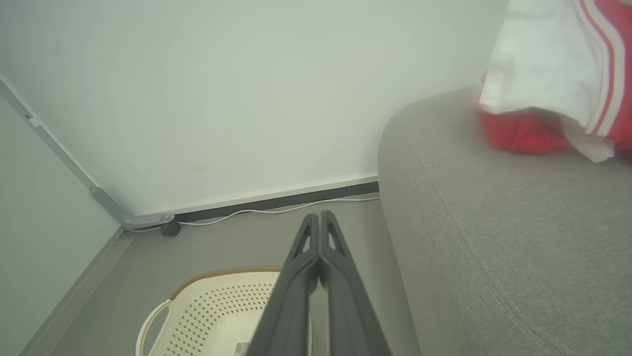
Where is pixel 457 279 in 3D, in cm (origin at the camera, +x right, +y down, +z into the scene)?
(13.6, 7.7, 23.2)

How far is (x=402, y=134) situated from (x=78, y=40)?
0.789 metres

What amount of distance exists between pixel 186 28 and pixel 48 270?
75.9 cm

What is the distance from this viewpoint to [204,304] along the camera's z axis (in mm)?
543

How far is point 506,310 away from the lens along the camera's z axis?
186 mm

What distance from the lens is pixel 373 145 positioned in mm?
729

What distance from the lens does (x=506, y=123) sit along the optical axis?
0.859ft

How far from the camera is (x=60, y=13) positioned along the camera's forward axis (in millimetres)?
524

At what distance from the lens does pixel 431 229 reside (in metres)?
0.284

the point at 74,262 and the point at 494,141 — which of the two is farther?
the point at 74,262

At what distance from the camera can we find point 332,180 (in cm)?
81.7

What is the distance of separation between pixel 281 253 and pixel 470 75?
0.684 metres

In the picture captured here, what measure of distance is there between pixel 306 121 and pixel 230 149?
0.252m

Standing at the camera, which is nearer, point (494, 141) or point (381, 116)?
point (494, 141)

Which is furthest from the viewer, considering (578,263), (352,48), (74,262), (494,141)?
(74,262)

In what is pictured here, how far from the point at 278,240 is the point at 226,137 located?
13.64 inches

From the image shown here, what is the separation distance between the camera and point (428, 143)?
0.362 metres

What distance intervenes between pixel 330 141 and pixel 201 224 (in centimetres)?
57.7

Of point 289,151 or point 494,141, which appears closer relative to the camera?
point 494,141

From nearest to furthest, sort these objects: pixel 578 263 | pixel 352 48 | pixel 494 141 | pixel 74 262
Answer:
pixel 578 263 → pixel 494 141 → pixel 352 48 → pixel 74 262

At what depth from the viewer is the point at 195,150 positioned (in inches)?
29.76

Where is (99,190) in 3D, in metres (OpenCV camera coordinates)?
(-0.741, -0.029, 0.824)

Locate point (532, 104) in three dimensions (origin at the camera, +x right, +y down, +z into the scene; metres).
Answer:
(0.194, -0.084, 0.211)
